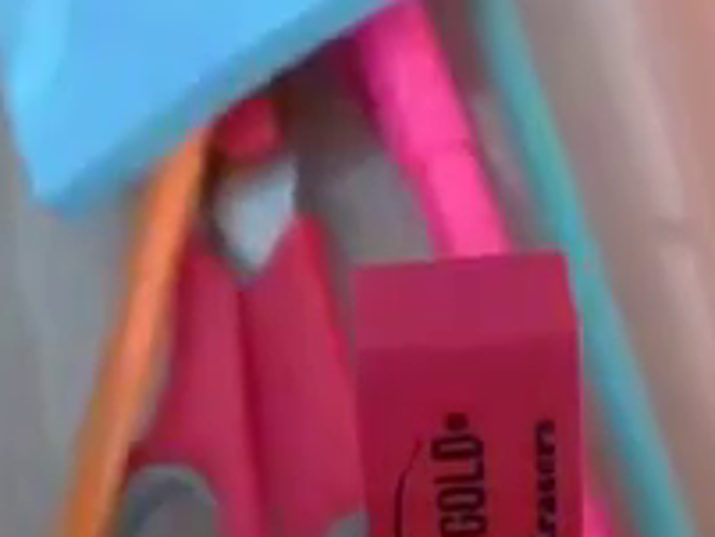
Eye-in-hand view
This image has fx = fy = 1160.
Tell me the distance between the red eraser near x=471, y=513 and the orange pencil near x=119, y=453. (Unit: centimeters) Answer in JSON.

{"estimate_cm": 8.7}

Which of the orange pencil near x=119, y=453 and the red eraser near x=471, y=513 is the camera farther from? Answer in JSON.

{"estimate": "orange pencil"}

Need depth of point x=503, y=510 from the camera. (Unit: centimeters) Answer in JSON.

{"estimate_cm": 9.4}

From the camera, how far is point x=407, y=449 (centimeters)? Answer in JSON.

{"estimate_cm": 9.3}

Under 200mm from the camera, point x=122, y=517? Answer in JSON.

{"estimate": true}

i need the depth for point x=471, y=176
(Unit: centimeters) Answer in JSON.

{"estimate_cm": 16.9}

